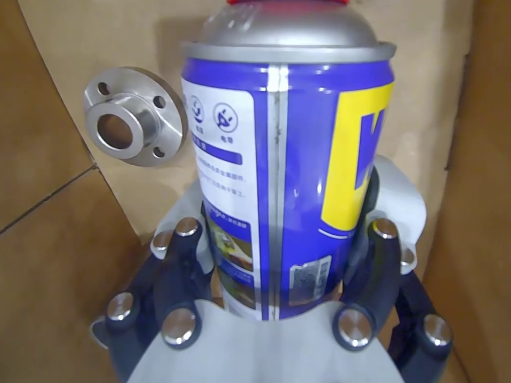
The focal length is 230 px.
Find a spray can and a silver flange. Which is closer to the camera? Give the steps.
Spray can: pixel (287, 76), depth: about 5.0 cm
Silver flange: pixel (136, 121), depth: about 11.0 cm
Compare the depths: 5.0 < 11.0
Closer: spray can
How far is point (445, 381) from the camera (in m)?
0.13
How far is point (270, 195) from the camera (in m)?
0.07
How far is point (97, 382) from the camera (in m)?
0.13
